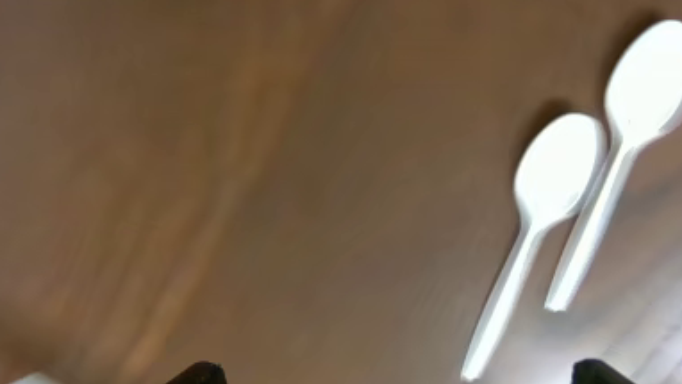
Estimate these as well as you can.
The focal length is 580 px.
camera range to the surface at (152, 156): 37.7 cm.
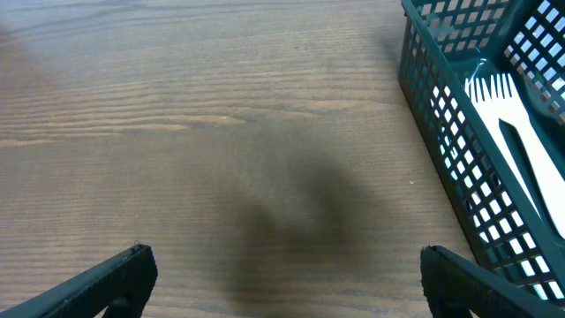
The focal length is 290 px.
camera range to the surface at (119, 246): 24.7 cm.
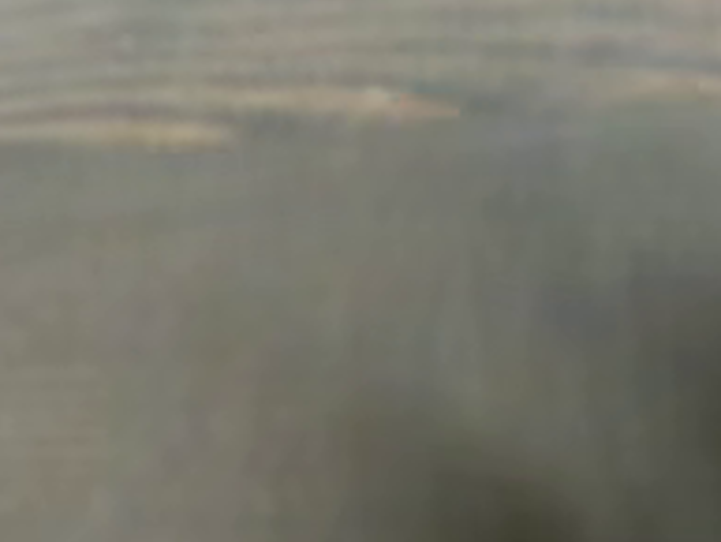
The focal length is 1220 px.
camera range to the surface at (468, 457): 26.8 cm.
